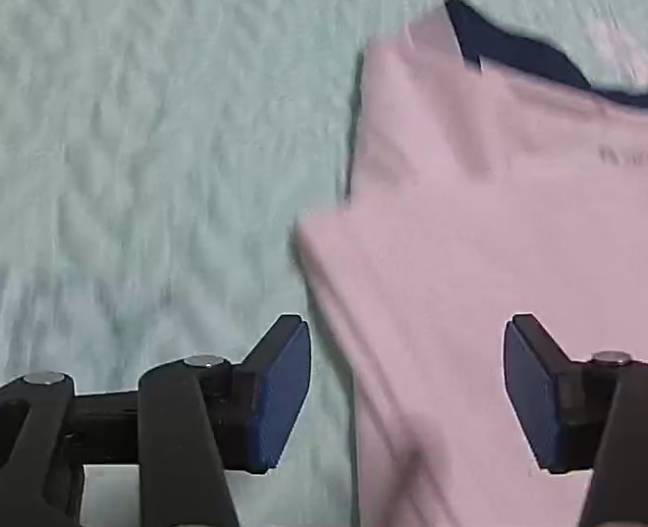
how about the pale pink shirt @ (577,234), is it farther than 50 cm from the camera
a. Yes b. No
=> b.
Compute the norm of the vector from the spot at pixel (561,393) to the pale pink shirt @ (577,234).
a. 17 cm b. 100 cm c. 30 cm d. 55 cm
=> a.
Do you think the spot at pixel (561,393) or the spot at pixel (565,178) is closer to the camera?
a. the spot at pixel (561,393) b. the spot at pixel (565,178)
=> a.
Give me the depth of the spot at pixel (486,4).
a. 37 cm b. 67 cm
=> a.
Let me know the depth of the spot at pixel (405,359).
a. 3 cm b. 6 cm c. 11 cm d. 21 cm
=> d.
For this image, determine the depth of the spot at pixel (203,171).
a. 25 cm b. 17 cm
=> a.
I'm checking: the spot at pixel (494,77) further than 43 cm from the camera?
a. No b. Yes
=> a.
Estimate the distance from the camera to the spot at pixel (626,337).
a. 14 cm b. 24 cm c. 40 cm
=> b.
